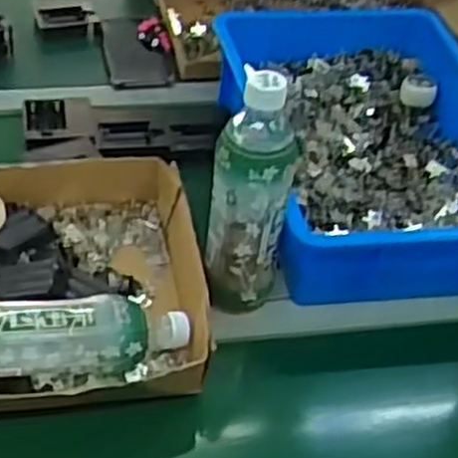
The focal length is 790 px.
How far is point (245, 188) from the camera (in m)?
0.62
